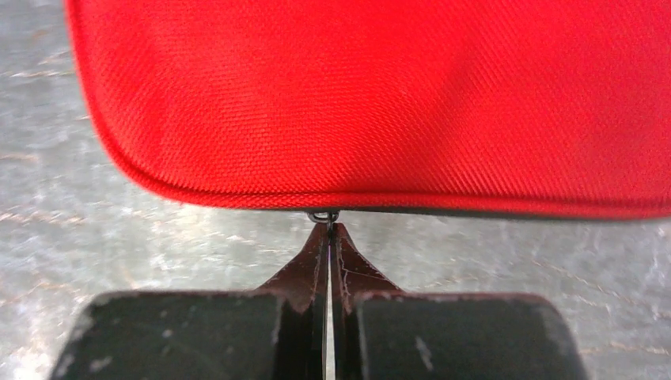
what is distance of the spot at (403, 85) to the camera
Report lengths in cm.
11.9

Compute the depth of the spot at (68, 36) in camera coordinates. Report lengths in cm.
19.3

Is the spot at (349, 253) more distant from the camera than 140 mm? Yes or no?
No

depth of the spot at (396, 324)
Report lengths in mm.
32

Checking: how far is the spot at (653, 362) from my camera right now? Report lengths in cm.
23.3

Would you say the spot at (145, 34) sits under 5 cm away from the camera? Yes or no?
No

